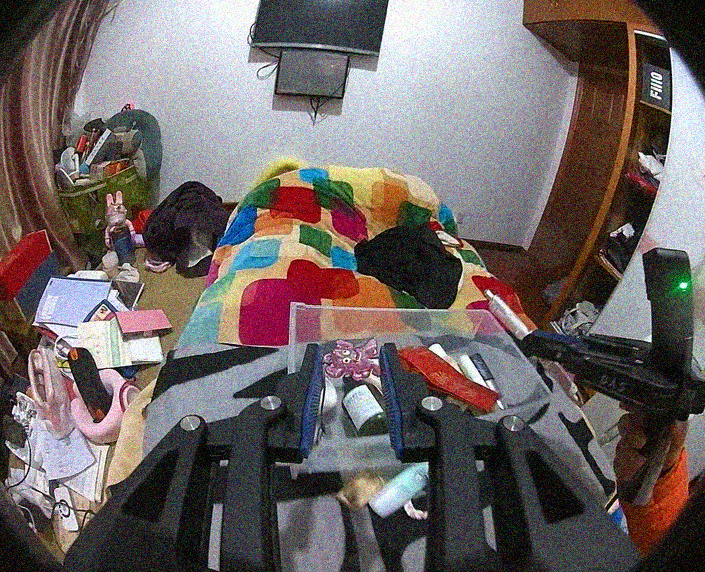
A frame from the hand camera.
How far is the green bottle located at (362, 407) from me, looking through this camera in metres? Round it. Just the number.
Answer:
0.21
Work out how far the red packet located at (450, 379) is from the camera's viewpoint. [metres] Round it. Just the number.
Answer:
0.27
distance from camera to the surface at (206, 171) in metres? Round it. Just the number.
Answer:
1.45
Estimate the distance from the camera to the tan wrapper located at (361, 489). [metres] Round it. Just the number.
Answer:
0.18
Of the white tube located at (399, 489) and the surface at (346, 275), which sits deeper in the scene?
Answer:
surface at (346, 275)
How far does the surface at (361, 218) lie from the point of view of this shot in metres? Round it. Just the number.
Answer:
0.88
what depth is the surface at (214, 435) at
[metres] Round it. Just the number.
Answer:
0.06
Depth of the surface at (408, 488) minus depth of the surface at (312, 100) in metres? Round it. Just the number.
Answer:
-1.15
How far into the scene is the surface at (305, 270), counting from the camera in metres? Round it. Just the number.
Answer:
0.58
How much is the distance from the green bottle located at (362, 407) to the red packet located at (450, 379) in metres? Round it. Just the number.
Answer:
0.11
